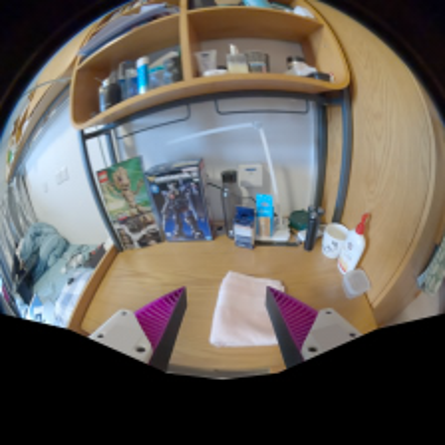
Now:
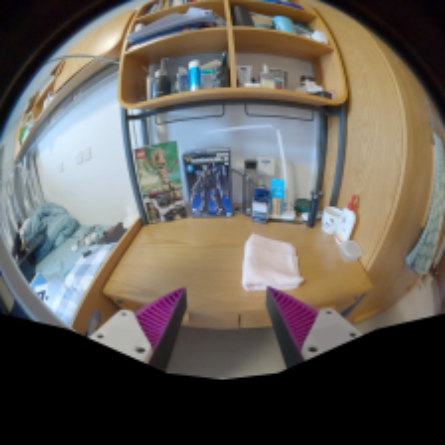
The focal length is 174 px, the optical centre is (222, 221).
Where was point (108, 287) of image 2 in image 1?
[84, 323]
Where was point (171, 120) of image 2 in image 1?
[137, 130]
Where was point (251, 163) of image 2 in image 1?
[229, 176]
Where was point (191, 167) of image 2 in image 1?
[156, 188]
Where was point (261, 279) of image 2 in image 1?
[232, 339]
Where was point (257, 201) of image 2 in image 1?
[239, 223]
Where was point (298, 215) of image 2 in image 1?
[294, 234]
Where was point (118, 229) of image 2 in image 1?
[100, 251]
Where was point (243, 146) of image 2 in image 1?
[221, 152]
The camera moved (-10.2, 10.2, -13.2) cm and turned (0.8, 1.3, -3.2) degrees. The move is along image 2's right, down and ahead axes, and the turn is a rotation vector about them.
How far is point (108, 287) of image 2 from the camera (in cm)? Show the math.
Match in image 1: (84, 323)
Lens distortion: too large to triangulate
Estimated depth ~ 46.6 cm
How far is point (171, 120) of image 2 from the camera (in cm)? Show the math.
Match in image 1: (137, 130)
Lens distortion: too large to triangulate
Estimated depth ~ 73.2 cm
